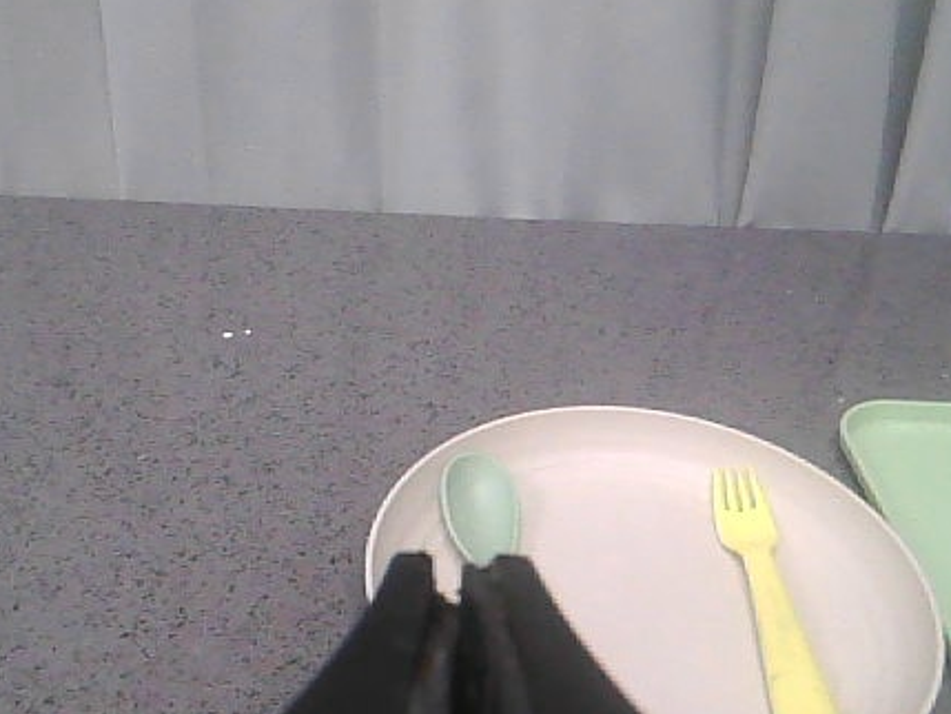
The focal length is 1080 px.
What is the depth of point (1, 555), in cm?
46.0
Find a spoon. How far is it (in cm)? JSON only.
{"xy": [477, 486], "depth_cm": 48.3}
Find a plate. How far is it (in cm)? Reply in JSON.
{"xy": [615, 477], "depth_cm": 51.5}
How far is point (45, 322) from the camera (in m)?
0.62
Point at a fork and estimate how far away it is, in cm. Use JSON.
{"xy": [801, 704], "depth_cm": 40.0}
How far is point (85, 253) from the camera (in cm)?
69.9
